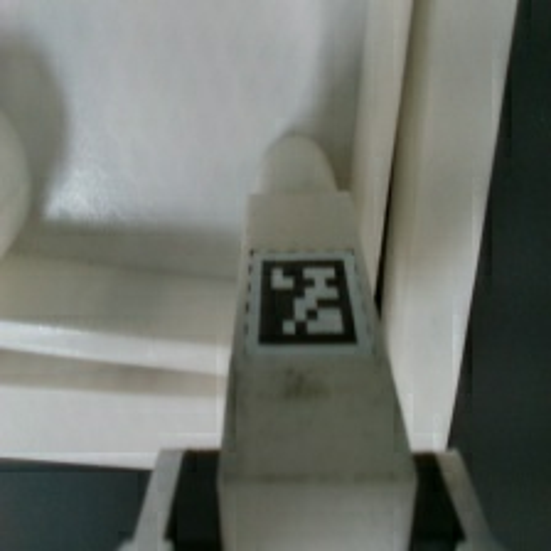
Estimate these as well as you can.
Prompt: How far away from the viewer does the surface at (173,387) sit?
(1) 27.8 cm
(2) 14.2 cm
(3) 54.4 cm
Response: 2

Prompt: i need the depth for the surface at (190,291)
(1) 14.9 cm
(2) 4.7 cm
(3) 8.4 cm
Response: 1

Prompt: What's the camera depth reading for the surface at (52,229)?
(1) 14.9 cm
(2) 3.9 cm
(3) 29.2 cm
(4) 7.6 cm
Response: 1

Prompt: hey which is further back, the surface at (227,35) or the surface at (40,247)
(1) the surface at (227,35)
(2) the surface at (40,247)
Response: 2

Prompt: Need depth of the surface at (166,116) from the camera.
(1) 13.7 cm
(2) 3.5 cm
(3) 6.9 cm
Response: 1

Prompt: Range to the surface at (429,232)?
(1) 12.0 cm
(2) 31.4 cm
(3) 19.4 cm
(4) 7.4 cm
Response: 1

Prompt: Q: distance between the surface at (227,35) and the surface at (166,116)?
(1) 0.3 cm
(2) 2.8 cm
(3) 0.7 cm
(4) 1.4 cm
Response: 2

